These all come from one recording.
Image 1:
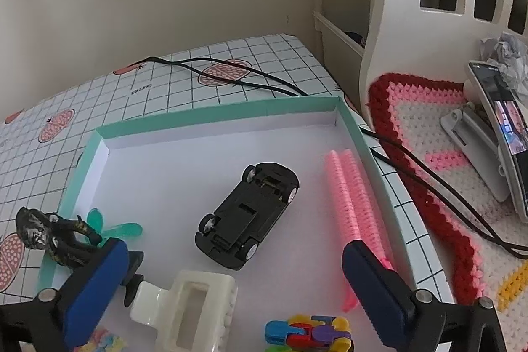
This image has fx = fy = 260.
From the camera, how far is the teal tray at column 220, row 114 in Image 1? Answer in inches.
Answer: 8.7
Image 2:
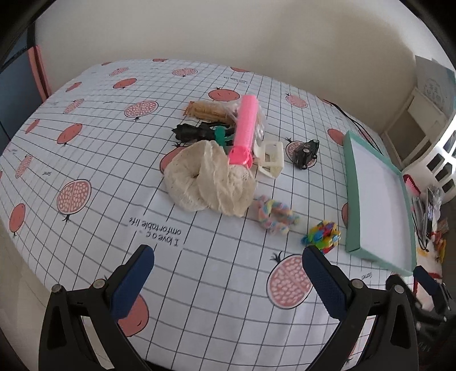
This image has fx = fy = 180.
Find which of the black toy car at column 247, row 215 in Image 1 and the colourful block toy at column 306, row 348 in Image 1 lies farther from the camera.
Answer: black toy car
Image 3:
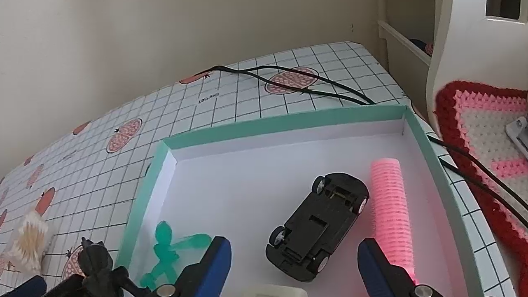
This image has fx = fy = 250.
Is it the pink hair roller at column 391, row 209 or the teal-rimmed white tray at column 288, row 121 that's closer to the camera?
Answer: pink hair roller
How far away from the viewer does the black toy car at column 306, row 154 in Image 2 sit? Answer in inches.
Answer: 9.6
